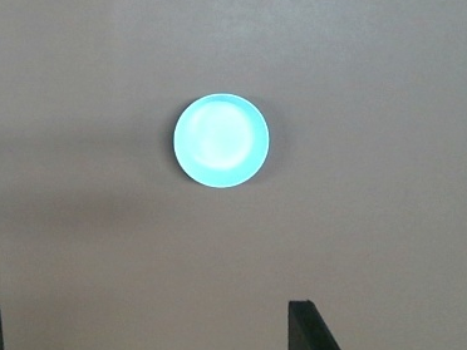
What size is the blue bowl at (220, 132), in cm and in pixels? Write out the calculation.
True size ≈ 12.0 cm
Opposite edges: (173, 141), (268, 141)
Size in the image = 268 - 173 = 95 px
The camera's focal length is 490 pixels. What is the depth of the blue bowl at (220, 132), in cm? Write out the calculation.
Depth = focal length · true size / size in the image = 490 · 12.0 / 95 = 61.9 cm
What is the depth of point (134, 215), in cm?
66.5
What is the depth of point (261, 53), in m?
0.633
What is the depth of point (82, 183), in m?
0.659
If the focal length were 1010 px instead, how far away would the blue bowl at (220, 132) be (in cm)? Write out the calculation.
Depth = focal length · true size / size in the image = 1010 · 12.0 / 95 = 127.6 cm
